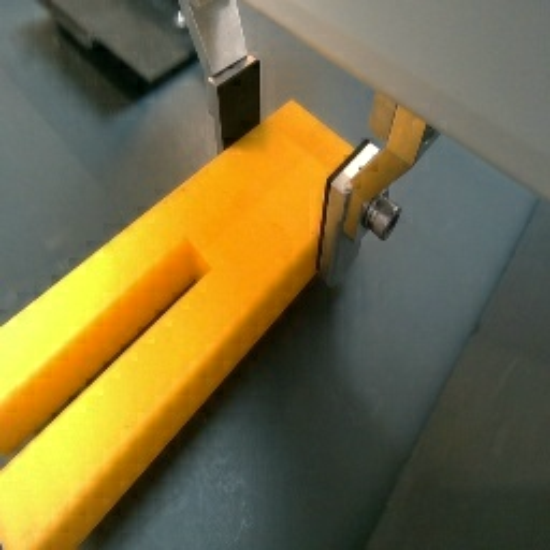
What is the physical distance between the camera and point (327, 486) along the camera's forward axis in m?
0.116

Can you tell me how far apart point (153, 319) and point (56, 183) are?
10.6cm

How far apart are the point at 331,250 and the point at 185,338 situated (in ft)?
0.167

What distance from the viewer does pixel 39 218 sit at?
16.7cm

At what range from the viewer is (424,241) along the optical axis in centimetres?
16.4

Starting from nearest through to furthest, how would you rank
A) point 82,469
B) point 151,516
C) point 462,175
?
point 82,469 < point 151,516 < point 462,175

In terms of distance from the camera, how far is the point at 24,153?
18.8cm

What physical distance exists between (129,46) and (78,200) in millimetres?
102

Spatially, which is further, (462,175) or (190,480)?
(462,175)

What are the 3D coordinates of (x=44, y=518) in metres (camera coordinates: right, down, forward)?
(-0.055, 0.045, 0.081)

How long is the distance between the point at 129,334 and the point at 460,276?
0.144m

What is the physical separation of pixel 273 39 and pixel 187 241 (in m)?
0.181

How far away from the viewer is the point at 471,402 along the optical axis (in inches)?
4.41

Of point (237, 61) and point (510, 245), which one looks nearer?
point (237, 61)

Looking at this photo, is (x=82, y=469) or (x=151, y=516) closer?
(x=82, y=469)

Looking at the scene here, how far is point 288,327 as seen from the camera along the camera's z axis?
0.468ft

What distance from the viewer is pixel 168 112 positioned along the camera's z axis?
0.206 meters

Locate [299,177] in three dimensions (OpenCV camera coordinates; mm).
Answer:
(12, -28, 128)

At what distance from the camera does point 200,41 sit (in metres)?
0.118

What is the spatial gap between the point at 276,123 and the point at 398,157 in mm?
65

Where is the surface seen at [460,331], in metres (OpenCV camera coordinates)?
(0.083, 0.018, 0.143)

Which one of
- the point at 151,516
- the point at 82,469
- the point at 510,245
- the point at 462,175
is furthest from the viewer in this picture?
the point at 462,175

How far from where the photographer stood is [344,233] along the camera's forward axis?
107 millimetres
